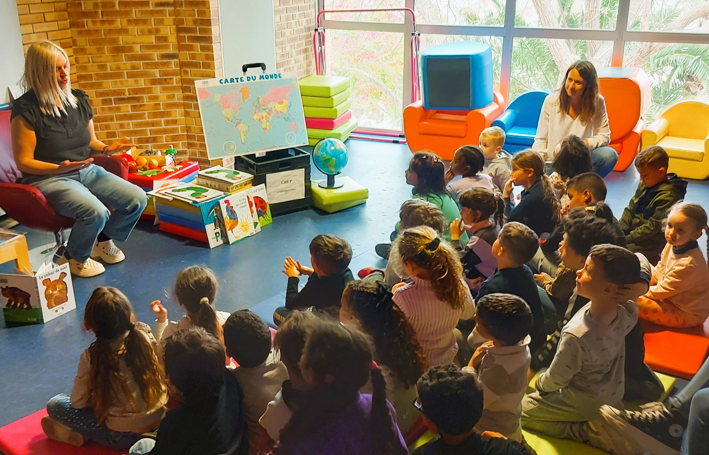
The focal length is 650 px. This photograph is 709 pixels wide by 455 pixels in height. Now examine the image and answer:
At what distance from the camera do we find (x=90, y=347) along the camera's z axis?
7.32 ft

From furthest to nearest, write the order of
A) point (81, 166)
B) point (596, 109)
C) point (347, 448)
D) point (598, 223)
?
point (596, 109), point (81, 166), point (598, 223), point (347, 448)

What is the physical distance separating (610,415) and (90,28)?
4.93 meters

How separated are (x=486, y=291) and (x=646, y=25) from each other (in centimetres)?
489

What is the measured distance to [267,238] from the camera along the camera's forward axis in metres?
4.71

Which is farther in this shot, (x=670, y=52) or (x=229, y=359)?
(x=670, y=52)

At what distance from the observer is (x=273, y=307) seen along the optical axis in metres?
3.52

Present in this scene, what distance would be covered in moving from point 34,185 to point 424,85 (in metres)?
3.77

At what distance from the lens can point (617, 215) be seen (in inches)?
195

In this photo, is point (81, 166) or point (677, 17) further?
point (677, 17)

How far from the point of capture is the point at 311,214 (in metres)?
5.14

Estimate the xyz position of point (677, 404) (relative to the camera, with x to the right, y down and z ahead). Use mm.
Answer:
(1130, 620, 2275)

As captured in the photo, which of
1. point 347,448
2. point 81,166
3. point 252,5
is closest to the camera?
point 347,448

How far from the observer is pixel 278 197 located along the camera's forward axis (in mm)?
5051

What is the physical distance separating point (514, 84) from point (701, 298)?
4404 mm

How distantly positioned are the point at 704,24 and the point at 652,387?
496 cm

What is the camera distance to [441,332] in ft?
8.13

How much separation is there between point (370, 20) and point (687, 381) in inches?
219

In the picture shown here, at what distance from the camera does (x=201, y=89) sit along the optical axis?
4.83 meters

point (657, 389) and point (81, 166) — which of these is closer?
point (657, 389)

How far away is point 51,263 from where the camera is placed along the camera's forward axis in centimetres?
362

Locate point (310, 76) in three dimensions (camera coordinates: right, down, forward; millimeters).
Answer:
(-481, -1643, 7066)

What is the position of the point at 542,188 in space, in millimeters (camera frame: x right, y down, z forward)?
(1070, -221, 3711)
